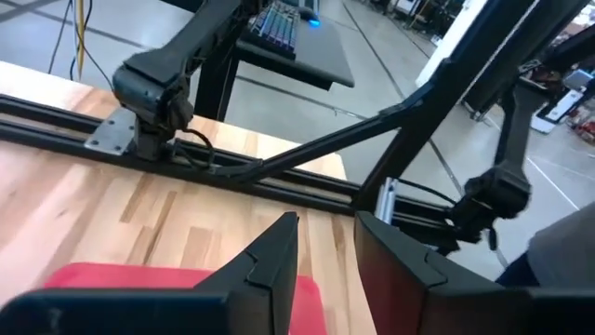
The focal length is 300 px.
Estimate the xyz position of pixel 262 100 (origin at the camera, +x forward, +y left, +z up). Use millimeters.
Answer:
(2530, 316, 581)

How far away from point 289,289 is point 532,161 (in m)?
4.659

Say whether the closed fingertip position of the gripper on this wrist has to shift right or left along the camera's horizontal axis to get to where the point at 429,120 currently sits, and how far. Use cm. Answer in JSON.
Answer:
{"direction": "right", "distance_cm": 17.2}

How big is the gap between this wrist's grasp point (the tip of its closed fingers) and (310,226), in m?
0.389

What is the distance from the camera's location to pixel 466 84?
0.391 meters

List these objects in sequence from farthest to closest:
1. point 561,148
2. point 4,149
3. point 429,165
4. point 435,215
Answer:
point 561,148, point 429,165, point 435,215, point 4,149

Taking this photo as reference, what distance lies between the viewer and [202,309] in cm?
3.5

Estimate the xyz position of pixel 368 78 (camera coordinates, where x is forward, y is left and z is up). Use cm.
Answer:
(377.5, -85.9, 114.9)

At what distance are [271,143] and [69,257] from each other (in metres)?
0.384

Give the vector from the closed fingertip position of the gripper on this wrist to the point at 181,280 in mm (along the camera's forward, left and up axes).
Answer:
(187, 127, -90)

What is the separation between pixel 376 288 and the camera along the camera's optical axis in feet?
0.278

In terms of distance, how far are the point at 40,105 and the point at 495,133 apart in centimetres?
470.5

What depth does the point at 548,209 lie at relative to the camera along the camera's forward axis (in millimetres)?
2864

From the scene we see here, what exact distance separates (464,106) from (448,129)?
1202mm

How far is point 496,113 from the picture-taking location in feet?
14.602

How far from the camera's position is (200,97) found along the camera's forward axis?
0.911 metres

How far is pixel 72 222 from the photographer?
1.172ft

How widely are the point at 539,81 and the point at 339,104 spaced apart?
2370 millimetres

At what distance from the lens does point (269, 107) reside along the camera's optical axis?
98.09 inches

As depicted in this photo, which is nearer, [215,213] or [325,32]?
[215,213]

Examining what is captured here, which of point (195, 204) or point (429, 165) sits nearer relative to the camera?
point (195, 204)

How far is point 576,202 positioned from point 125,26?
486.3cm

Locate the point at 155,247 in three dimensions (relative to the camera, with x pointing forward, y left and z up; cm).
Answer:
(37.2, 18.0, -9.7)

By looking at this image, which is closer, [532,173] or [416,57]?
[532,173]

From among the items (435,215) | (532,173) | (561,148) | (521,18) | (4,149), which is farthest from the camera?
(561,148)

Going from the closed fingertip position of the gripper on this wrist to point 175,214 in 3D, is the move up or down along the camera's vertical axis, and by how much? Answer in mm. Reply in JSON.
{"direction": "down", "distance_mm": 42}

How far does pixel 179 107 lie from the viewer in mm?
407
